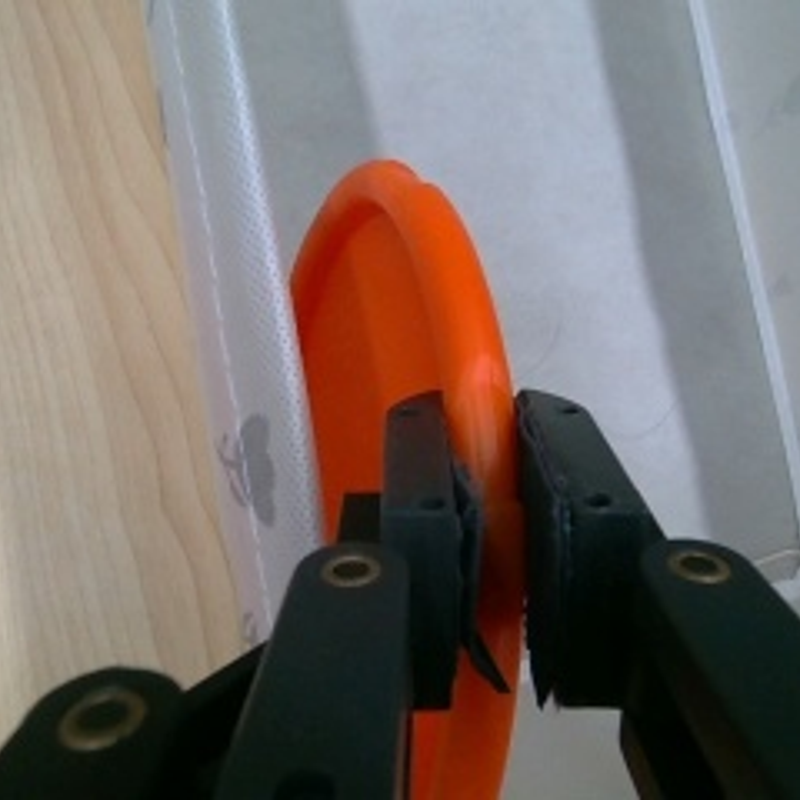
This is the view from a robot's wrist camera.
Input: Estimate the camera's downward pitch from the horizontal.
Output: 76 deg
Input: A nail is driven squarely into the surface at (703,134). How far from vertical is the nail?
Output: 3 deg
